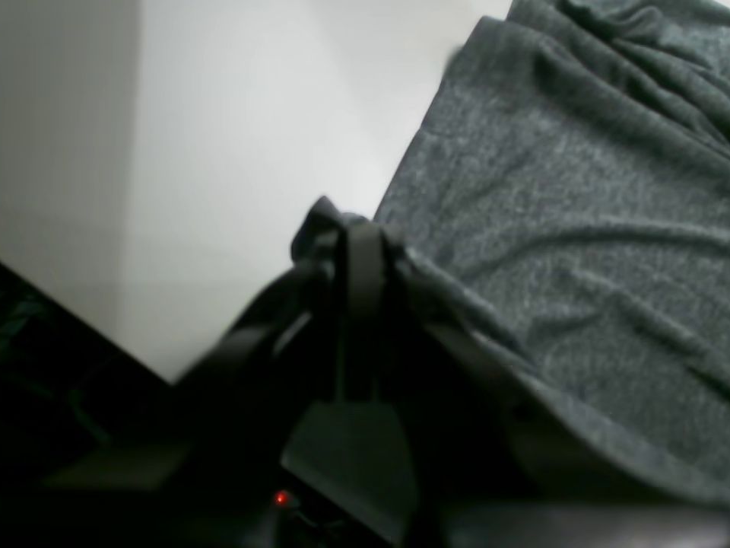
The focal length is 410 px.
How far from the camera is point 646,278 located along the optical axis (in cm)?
22.8

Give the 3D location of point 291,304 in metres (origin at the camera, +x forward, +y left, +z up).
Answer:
(0.083, 0.015, -0.006)

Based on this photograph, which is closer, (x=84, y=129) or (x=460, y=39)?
(x=84, y=129)

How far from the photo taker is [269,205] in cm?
20.4

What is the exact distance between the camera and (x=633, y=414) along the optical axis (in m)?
0.209

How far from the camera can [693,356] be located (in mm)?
221

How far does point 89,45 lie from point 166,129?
0.210ft

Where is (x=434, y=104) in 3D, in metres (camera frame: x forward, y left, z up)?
(0.237, -0.039, 0.096)

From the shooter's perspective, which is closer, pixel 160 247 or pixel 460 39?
pixel 160 247

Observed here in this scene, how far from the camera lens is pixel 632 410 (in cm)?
20.9

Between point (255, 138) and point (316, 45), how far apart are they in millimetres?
70

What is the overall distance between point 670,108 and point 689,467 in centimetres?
21.0

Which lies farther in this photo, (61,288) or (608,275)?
(608,275)

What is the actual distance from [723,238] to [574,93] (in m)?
0.122

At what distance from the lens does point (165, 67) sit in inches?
8.42

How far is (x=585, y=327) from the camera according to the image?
8.42 inches

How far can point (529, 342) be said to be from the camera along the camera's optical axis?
0.207m

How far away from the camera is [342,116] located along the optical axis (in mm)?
225

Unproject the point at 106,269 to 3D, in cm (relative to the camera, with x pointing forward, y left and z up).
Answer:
(18.2, 11.7, 0.2)

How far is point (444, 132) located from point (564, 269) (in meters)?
0.098

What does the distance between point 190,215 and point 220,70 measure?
0.084 m
